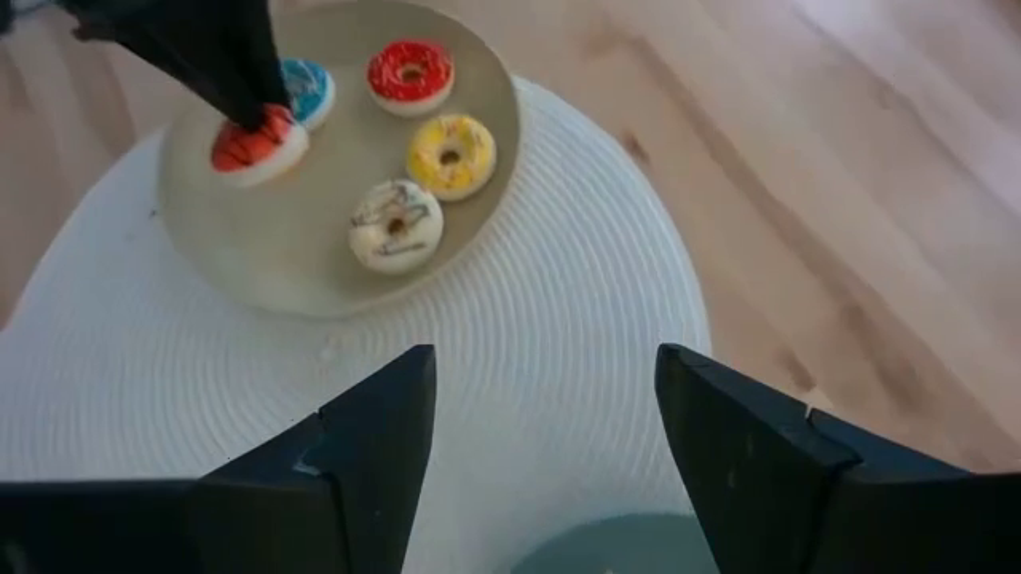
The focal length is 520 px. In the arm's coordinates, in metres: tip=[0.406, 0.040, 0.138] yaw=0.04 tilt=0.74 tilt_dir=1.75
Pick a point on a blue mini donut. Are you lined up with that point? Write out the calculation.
Blue mini donut: at (307, 77)
Going straight down, the gripper lands at: (570, 438)
Error right in the image ≈ -0.140 m
Error up in the image ≈ 0.196 m
Image right, in the arm's axes = (cos(yaw), sin(yaw)) = (cos(0.04), sin(0.04)) = (0.999, 0.040)
Image up, in the arm's axes = (-sin(yaw), cos(yaw)) = (-0.040, 0.999)
Move = error right × image right + error up × image up = -0.140 × (0.999, 0.040) + 0.196 × (-0.040, 0.999) = (-0.148, 0.190) m
New position = tip + move = (0.406, 0.040) + (-0.148, 0.190) = (0.258, 0.230) m
Length of the move = √((-0.148)² + 0.190²) = 0.241 m
Lined up (within 0.02 m)? 0.241 ≥ 0.02, so no
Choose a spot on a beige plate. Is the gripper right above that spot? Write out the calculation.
Beige plate: at (260, 236)
Going straight down, the gripper lands at: (570, 438)
Error right in the image ≈ -0.164 m
Error up in the image ≈ 0.106 m
Image right, in the arm's axes = (cos(yaw), sin(yaw)) = (cos(0.04), sin(0.04)) = (0.999, 0.040)
Image up, in the arm's axes = (-sin(yaw), cos(yaw)) = (-0.040, 0.999)
Move = error right × image right + error up × image up = -0.164 × (0.999, 0.040) + 0.106 × (-0.040, 0.999) = (-0.168, 0.099) m
New position = tip + move = (0.406, 0.040) + (-0.168, 0.099) = (0.238, 0.139) m
Length of the move = √((-0.168)² + 0.099²) = 0.195 m
Lined up (within 0.02 m)? 0.195 ≥ 0.02, so no
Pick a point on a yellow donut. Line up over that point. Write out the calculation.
Yellow donut: at (452, 153)
Going straight down, the gripper lands at: (570, 438)
Error right in the image ≈ -0.058 m
Error up in the image ≈ 0.149 m
Image right, in the arm's axes = (cos(yaw), sin(yaw)) = (cos(0.04), sin(0.04)) = (0.999, 0.040)
Image up, in the arm's axes = (-sin(yaw), cos(yaw)) = (-0.040, 0.999)
Move = error right × image right + error up × image up = -0.058 × (0.999, 0.040) + 0.149 × (-0.040, 0.999) = (-0.064, 0.147) m
New position = tip + move = (0.406, 0.040) + (-0.064, 0.147) = (0.342, 0.187) m
Length of the move = √((-0.064)² + 0.147²) = 0.160 m
Lined up already (within 0.02 m)? 0.160 ≥ 0.02, so no
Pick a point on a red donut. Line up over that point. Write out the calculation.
Red donut: at (412, 64)
Going straight down, the gripper lands at: (570, 438)
Error right in the image ≈ -0.081 m
Error up in the image ≈ 0.203 m
Image right, in the arm's axes = (cos(yaw), sin(yaw)) = (cos(0.04), sin(0.04)) = (0.999, 0.040)
Image up, in the arm's axes = (-sin(yaw), cos(yaw)) = (-0.040, 0.999)
Move = error right × image right + error up × image up = -0.081 × (0.999, 0.040) + 0.203 × (-0.040, 0.999) = (-0.089, 0.200) m
New position = tip + move = (0.406, 0.040) + (-0.089, 0.200) = (0.317, 0.240) m
Length of the move = √((-0.089)² + 0.200²) = 0.219 m
Lined up already (within 0.02 m)? 0.219 ≥ 0.02, so no
